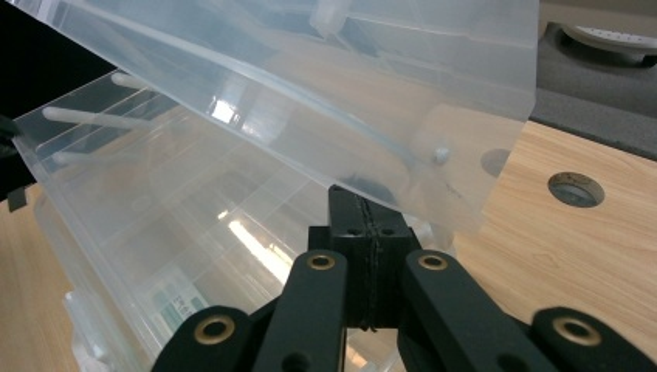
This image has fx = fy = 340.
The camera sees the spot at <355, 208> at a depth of 98 millimeters.
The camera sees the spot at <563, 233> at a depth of 314 millimeters.
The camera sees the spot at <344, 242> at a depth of 82 millimeters.
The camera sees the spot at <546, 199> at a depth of 342 millimeters.
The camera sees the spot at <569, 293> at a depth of 276 millimeters.
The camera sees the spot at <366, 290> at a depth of 84 millimeters.
